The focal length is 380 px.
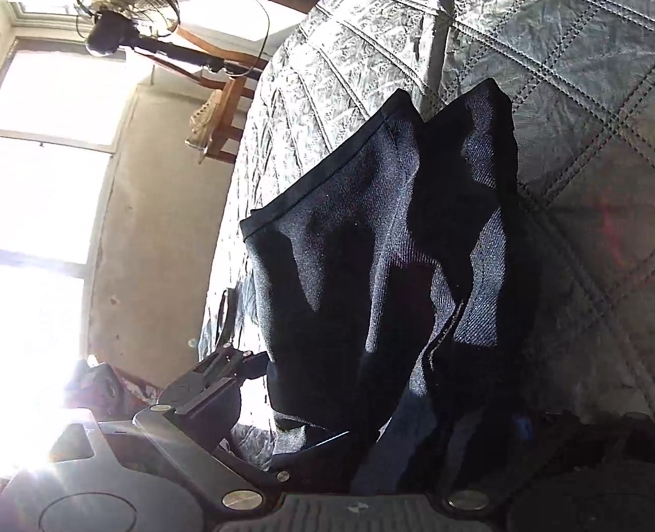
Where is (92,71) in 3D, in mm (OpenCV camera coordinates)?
(-1682, -1401, 2080)

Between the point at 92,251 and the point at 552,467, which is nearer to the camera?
the point at 552,467

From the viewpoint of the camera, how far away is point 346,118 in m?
0.313

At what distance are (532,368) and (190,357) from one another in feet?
8.626

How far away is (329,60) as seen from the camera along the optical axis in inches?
15.27

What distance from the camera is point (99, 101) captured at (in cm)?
212.8

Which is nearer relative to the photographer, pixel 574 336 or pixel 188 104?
pixel 574 336

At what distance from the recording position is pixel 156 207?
2353mm

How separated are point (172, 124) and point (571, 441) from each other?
108.39 inches

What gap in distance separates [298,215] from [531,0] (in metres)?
0.171

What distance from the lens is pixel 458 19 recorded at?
199 millimetres

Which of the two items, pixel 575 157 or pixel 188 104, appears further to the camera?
pixel 188 104

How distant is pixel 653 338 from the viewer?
0.272 feet

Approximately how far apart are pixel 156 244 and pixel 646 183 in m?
2.585

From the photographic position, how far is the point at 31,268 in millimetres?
2004

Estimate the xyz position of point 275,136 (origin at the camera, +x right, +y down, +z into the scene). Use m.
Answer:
(-0.075, -0.182, 0.515)

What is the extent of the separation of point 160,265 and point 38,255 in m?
0.909

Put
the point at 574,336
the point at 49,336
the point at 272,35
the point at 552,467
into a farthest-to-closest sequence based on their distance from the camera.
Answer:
the point at 49,336 > the point at 272,35 > the point at 574,336 > the point at 552,467

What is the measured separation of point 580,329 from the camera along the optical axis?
0.108 m

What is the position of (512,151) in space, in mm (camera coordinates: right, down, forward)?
(61, -40, 113)

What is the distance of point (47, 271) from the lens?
205.4 centimetres

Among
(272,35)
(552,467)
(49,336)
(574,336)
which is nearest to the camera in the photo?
(552,467)

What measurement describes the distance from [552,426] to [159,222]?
259.7cm
